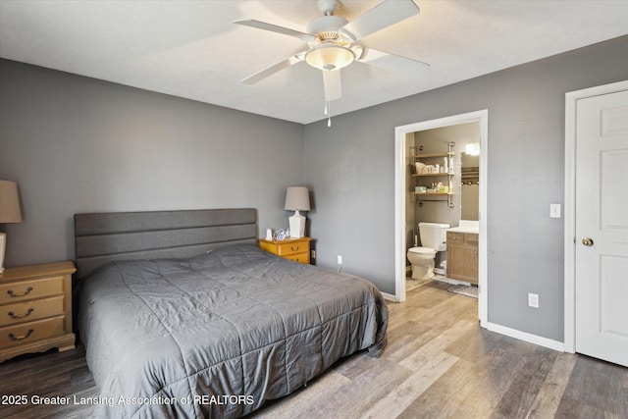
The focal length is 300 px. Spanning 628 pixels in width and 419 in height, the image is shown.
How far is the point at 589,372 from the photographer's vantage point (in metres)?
2.23

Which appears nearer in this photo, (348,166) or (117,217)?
(117,217)

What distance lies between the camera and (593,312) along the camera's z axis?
2400 millimetres

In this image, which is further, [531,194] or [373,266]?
[373,266]

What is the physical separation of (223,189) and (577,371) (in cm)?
386

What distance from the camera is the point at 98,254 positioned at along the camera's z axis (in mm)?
2951

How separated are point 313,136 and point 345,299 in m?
3.05

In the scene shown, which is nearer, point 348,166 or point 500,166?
point 500,166

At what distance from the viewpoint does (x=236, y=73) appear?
2.83 m

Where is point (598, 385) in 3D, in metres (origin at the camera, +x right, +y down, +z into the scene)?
(1.97, 1.22, 2.08)

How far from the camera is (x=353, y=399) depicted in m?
1.94

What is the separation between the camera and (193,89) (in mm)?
3268

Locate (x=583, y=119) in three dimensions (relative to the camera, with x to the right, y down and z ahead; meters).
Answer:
(2.15, -0.72, 2.40)

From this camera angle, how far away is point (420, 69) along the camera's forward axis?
2.06 meters

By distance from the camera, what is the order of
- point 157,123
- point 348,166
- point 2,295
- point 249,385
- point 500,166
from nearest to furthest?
point 249,385, point 2,295, point 500,166, point 157,123, point 348,166

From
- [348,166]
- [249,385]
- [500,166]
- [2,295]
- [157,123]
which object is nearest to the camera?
[249,385]

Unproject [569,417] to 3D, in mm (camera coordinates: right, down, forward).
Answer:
(1517, 1235, 1785)

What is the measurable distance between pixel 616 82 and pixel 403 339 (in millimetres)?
2643

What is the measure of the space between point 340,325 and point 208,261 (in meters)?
1.76

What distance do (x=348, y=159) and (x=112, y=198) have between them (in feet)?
9.35

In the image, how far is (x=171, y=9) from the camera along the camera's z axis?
6.10ft

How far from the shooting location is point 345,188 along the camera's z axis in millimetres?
4266

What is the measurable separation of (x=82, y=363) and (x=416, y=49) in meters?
3.63
